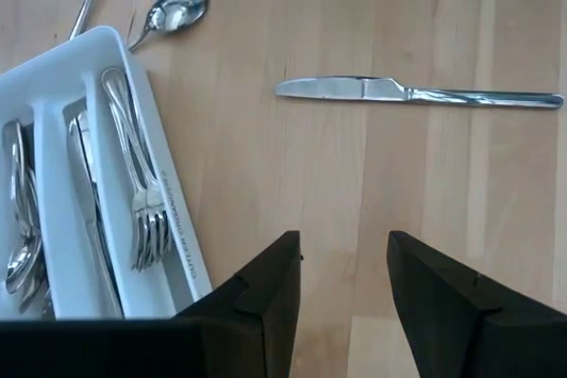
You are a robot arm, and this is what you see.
**Check: the slim shiny knife seen at (350, 88) lies to the left of the end effector? (Y/N)**
N

**Would you say the slim handle seen at (437, 96) is left or right of the gripper?**
right

**For this image, determine the depth of the slim shiny knife seen at (350, 88). No need to be exact.**
roughly 29 centimeters

**how far ahead of the gripper tips is the slim handle seen at (437, 96) along its axis
No need to be exact.**
roughly 19 centimeters

